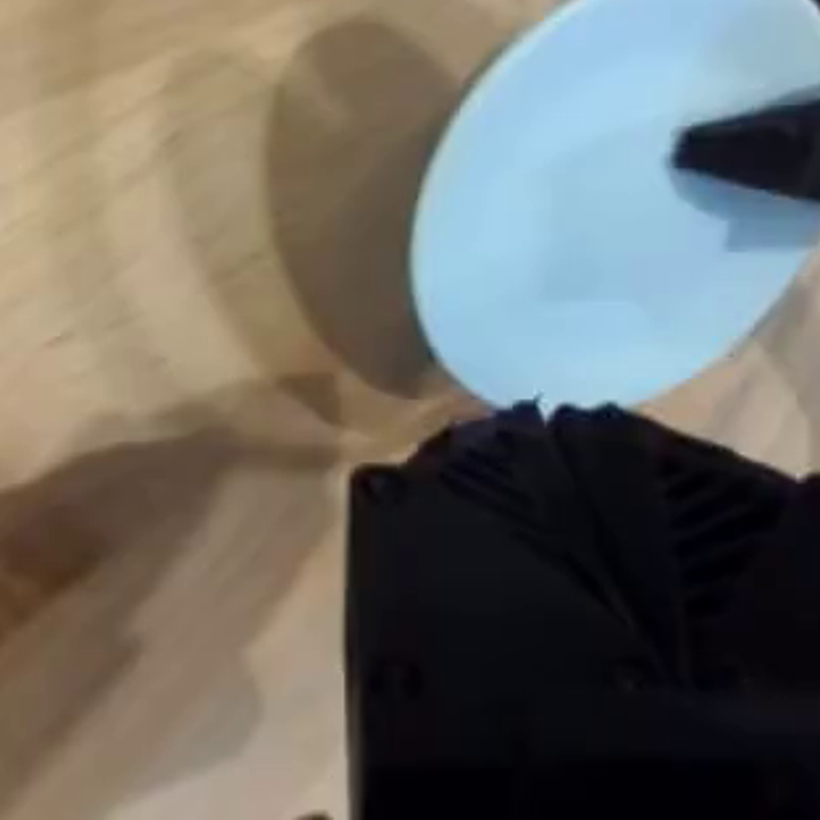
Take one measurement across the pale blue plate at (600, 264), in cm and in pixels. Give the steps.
True size ≈ 11.1 cm
Edge pixels: (449, 370), (813, 6)
Size in pixels = √((813 − 449)² + (370 − 6)²) = 515 px
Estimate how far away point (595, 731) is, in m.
0.11
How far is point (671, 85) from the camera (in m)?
0.21
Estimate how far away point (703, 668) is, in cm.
12.6
